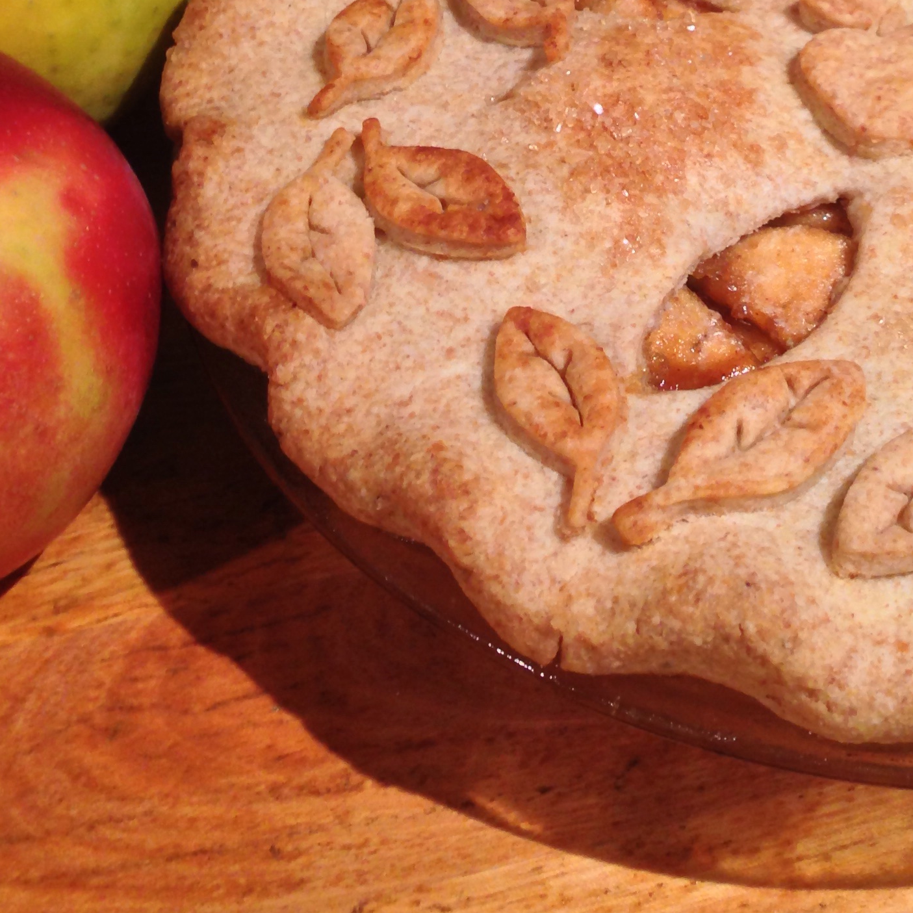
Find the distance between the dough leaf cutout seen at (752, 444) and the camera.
38.2cm
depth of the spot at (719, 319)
41.2cm
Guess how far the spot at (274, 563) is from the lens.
43.7cm
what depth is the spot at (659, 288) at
40.7cm
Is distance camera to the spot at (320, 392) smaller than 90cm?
yes
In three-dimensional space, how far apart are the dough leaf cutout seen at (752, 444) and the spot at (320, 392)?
7.4cm
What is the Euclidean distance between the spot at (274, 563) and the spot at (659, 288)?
9.4cm
